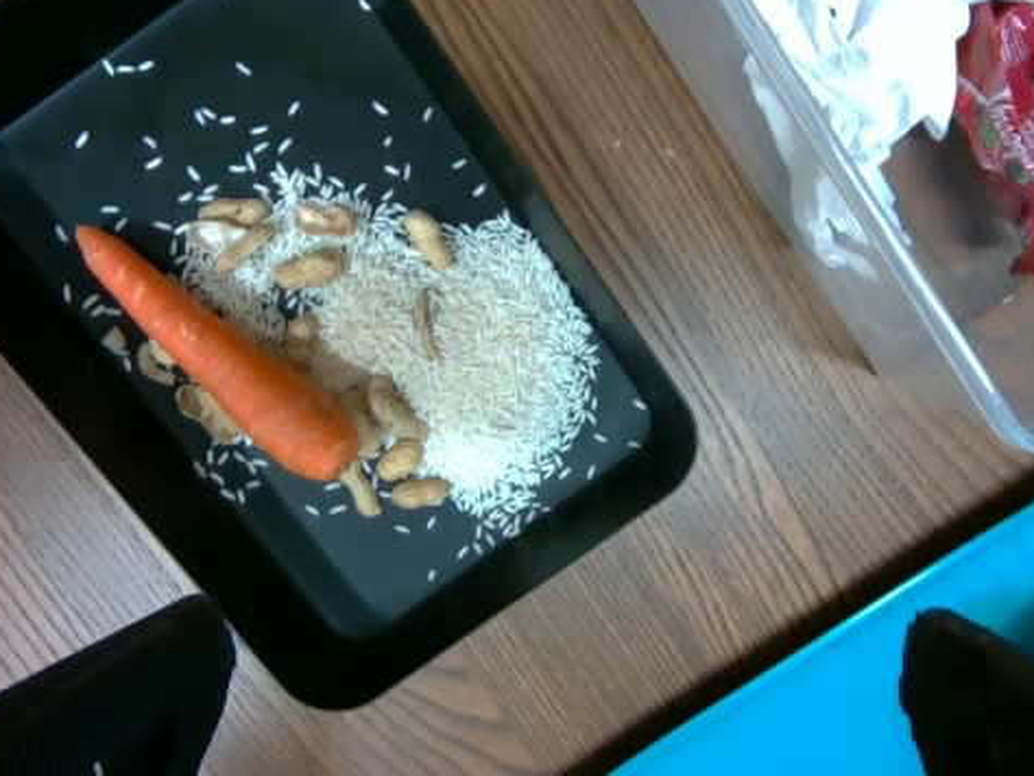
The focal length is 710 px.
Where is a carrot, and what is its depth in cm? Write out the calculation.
Position in the image: (289, 415)
Edges: (90, 267), (348, 461)
Span in the image = √((348 - 90)² + (461 - 267)²) = 323 px
Physical span ≈ 12.3 cm
Depth = focal length × physical span / span in the image = 710 × 12.3 / 323 = 27.0 cm
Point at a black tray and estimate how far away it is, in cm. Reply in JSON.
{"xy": [337, 652], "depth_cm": 30.2}
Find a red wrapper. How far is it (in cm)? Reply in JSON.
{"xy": [1006, 107], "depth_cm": 25.3}
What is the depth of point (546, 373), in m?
0.295
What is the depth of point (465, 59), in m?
0.282
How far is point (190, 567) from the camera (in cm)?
26.3
